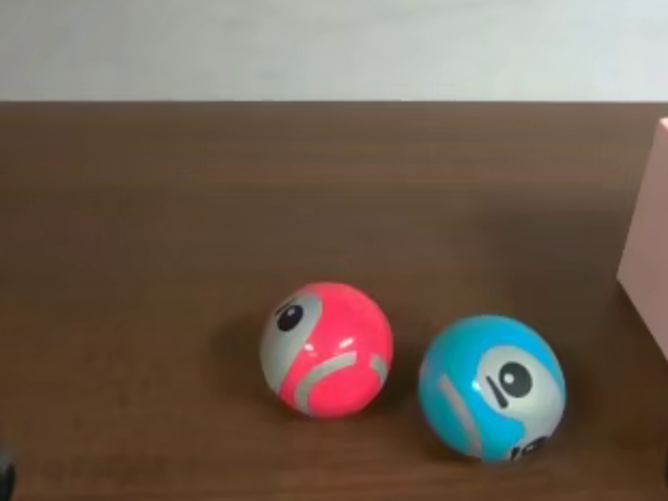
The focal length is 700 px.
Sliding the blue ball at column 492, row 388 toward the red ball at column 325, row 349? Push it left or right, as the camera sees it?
left
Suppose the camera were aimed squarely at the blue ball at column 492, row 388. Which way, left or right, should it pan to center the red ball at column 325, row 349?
left
